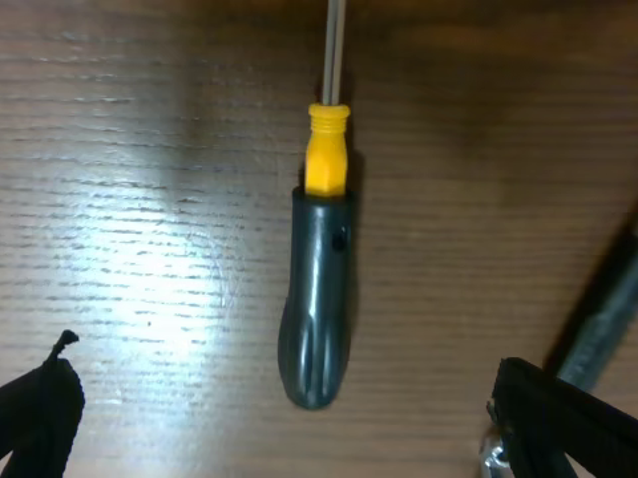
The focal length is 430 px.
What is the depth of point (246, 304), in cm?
14.7
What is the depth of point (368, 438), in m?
0.178
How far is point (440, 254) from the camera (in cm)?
14.1
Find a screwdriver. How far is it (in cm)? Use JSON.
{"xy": [315, 331], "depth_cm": 12.9}
